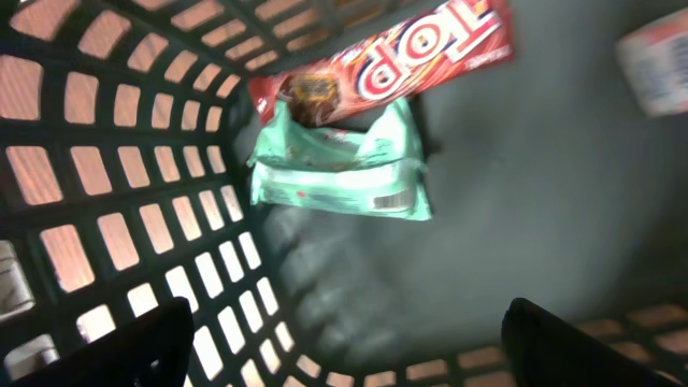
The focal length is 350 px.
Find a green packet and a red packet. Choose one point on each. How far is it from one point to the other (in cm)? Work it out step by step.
Green packet: pixel (343, 167), depth ~ 22.0 cm
Red packet: pixel (398, 59), depth ~ 21.7 cm
Difference in the image plane ~ 7.5 cm
Depth difference = 22.0 - 21.7 = 0.3 cm
Total distance = sqrt(difference in the image plane**2 + depth difference**2) = sqrt(7.5**2 + 0.3**2) = 7.5 cm
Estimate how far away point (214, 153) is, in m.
0.244
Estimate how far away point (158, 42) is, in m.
0.170
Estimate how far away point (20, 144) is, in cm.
13.4
